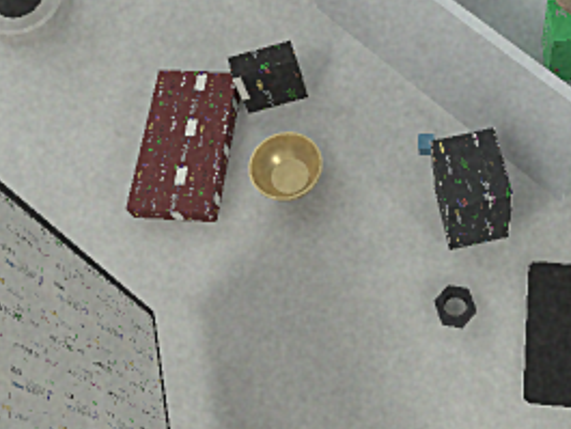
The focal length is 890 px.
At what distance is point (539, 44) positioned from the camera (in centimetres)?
104.9

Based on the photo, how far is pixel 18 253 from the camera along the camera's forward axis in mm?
632

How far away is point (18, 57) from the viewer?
3.878ft

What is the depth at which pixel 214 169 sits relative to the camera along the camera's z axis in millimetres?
1038

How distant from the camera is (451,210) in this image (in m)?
0.87
